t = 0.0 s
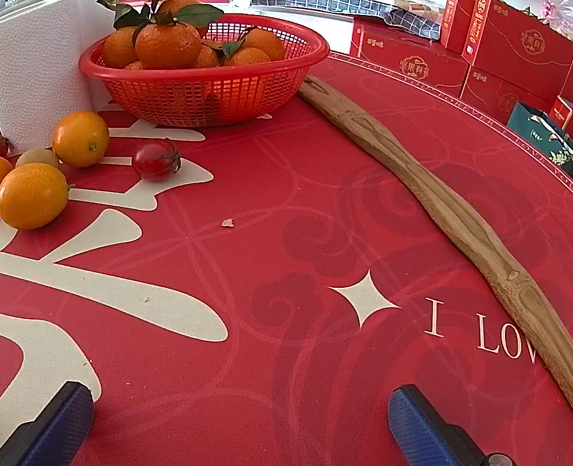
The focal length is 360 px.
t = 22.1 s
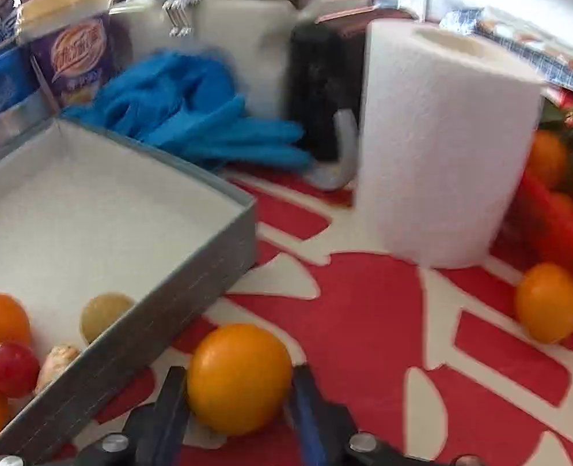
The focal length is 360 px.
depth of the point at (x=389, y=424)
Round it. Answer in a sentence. The camera is separated from the point at (x=389, y=424) by 4 in.
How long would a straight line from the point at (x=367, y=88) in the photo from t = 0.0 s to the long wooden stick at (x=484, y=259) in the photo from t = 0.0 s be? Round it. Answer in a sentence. Taking depth into account, the point at (x=367, y=88) in the photo from t = 0.0 s and the long wooden stick at (x=484, y=259) in the photo from t = 0.0 s are 7 in apart.
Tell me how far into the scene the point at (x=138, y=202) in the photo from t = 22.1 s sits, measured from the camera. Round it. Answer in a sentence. The estimated depth of the point at (x=138, y=202) in the photo from t = 22.1 s from the camera is 7 in.
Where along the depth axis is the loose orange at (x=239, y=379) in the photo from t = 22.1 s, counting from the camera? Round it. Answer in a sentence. From the lens, the loose orange at (x=239, y=379) in the photo from t = 22.1 s is about 3 in away.
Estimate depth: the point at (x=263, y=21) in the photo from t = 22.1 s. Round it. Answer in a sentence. From the lens, the point at (x=263, y=21) in the photo from t = 22.1 s is about 6 in away.
